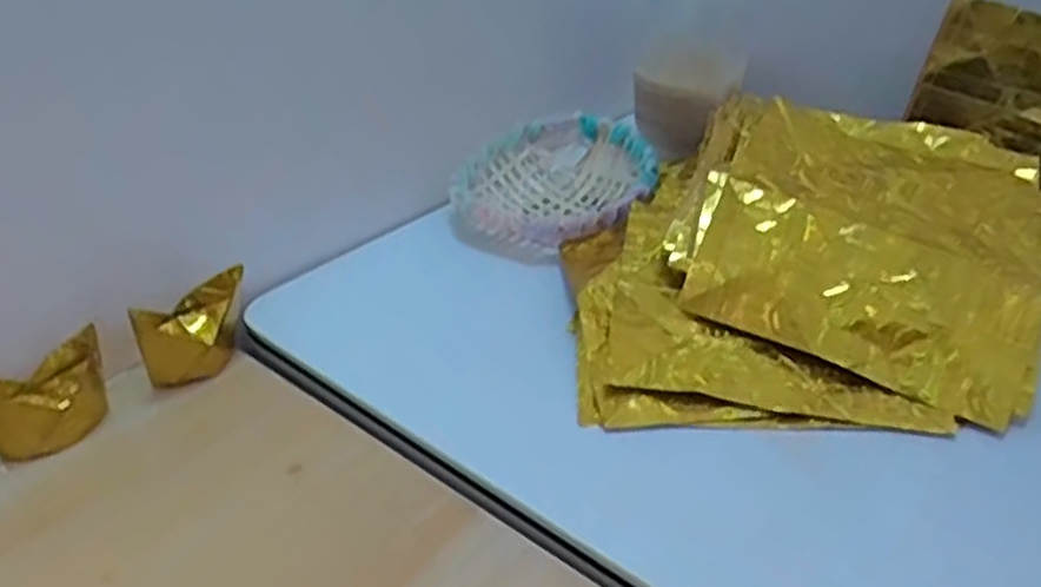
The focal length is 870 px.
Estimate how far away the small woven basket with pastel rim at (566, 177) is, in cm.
54.5
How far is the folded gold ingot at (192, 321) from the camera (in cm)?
42.3
